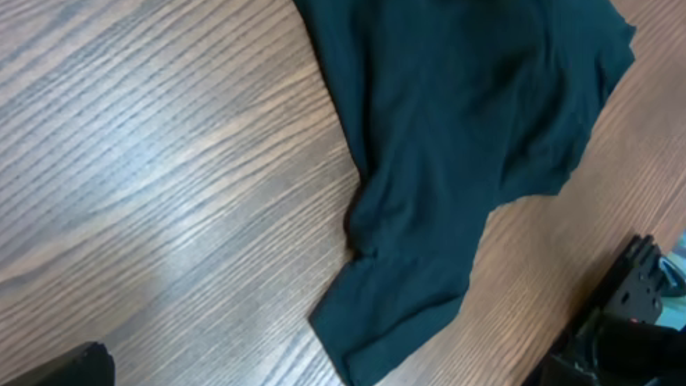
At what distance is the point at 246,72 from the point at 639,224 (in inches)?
19.54

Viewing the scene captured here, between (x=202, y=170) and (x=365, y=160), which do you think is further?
(x=365, y=160)

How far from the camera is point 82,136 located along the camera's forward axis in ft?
0.971

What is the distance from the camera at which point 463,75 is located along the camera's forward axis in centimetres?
44.6

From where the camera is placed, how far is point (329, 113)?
0.380 metres

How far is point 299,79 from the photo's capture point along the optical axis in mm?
370

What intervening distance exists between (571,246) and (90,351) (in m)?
0.508

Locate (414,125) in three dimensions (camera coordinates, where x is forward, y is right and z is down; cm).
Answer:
(41.3, 6.4, -6.1)

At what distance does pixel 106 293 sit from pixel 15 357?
0.204 ft

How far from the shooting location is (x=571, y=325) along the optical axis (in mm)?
485

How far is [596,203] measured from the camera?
0.519 meters

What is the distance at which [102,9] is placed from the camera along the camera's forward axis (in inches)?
12.16

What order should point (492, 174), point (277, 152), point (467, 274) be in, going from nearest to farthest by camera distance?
point (277, 152), point (467, 274), point (492, 174)

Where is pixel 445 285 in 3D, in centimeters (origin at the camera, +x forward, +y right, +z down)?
(40.5, 9.1, 8.3)

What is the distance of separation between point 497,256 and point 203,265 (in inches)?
11.12

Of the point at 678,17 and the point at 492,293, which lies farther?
the point at 678,17

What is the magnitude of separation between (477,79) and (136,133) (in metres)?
0.318

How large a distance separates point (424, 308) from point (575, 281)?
0.208m

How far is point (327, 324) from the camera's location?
14.12 inches

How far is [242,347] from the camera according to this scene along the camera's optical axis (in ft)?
1.081

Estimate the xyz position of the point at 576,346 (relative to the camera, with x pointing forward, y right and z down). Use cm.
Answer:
(44.7, 23.2, 15.2)

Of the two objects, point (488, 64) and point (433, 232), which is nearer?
point (433, 232)

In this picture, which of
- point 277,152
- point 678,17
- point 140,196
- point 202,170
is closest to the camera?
point 140,196
